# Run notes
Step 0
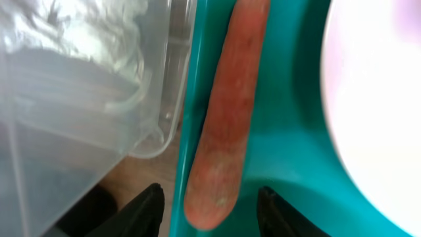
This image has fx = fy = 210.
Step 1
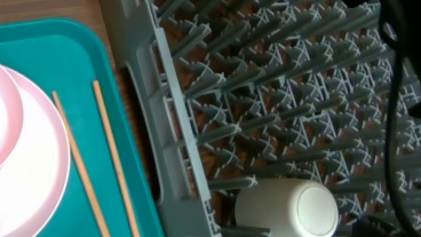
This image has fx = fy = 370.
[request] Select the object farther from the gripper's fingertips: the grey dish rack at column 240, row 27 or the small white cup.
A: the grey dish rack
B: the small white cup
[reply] A
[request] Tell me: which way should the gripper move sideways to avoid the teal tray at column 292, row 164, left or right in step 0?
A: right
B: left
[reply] B
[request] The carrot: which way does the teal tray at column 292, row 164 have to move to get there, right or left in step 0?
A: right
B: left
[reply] B
